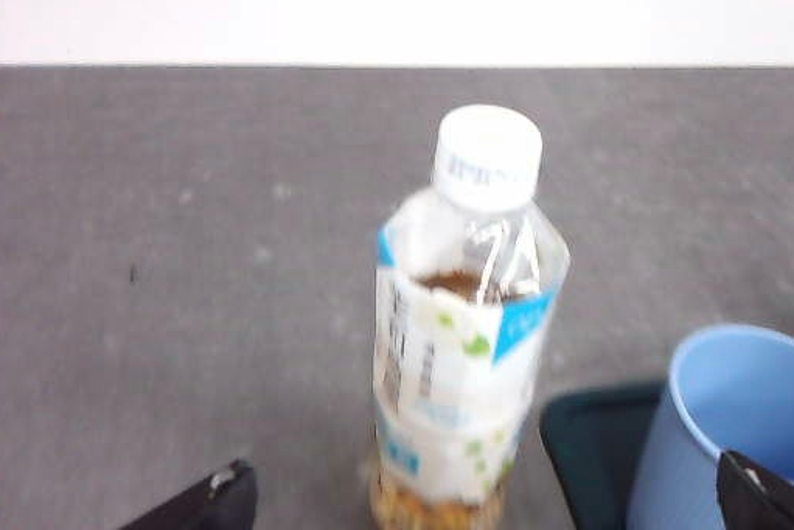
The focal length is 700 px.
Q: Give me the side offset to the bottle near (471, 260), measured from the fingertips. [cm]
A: left: 0.6 cm
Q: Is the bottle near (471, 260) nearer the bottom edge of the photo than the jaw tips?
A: no
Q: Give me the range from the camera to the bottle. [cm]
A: 20.8 cm
